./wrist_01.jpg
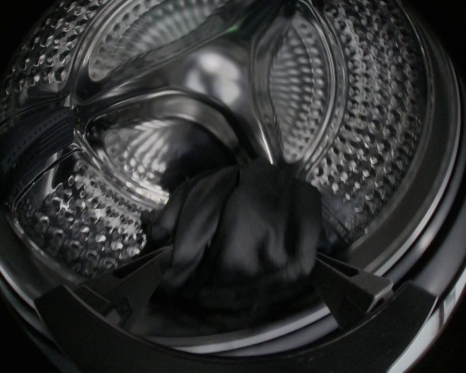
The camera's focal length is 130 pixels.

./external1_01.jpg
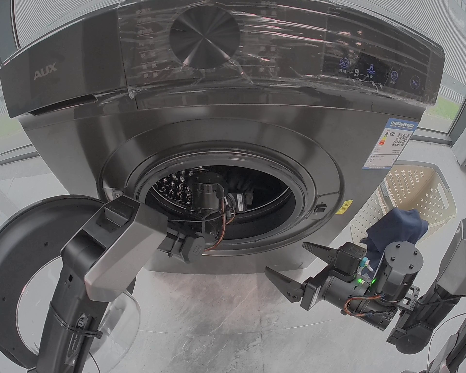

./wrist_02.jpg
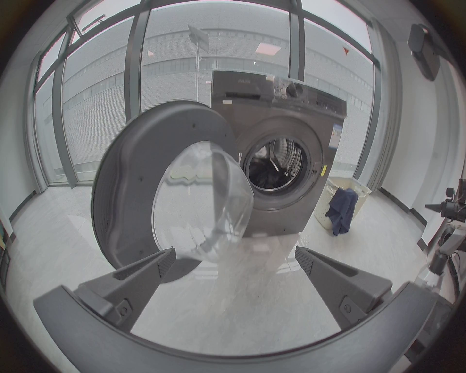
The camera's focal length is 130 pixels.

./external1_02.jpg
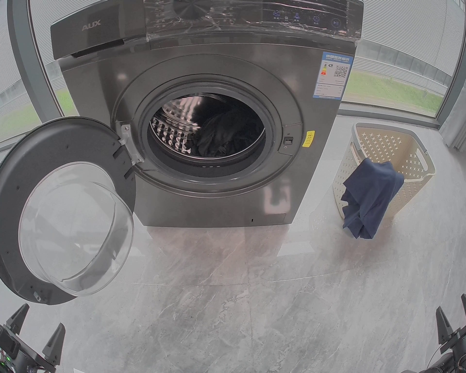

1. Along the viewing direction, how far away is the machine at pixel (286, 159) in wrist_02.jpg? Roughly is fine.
Looks like 0.76 m.
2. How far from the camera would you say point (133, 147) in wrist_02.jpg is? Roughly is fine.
Approximately 0.12 m.
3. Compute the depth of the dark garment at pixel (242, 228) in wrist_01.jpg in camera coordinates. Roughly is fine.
It's about 0.08 m away.
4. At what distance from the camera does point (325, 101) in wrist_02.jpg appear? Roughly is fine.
Around 0.38 m.
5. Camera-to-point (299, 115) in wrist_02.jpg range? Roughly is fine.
0.41 m.
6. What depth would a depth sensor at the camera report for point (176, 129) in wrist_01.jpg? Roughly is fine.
Close to 0.16 m.
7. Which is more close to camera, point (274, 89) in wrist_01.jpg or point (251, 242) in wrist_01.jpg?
That would be point (251, 242) in wrist_01.jpg.
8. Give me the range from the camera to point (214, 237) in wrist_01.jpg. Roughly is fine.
That's 0.09 m.
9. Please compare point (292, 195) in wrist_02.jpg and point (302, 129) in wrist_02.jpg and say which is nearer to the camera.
point (302, 129) in wrist_02.jpg
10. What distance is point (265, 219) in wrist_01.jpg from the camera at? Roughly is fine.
Somewhere near 0.09 m.
